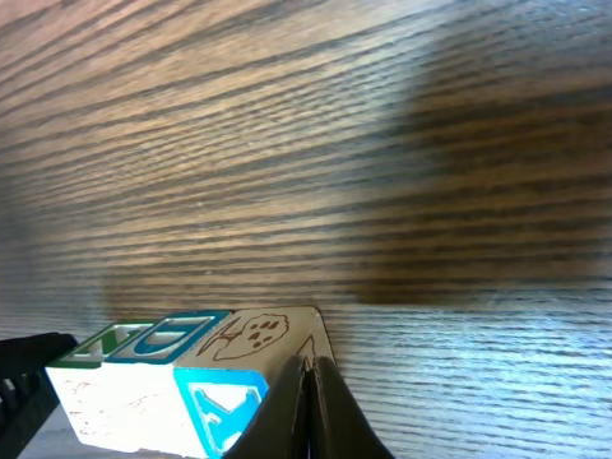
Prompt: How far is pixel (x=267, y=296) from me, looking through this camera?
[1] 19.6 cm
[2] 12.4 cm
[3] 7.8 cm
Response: 2

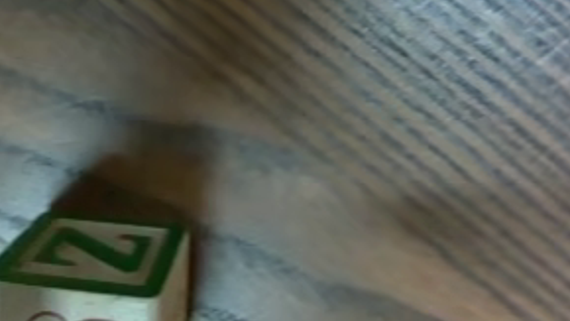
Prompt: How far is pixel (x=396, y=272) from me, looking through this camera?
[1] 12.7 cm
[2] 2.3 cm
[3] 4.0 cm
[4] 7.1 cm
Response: 1

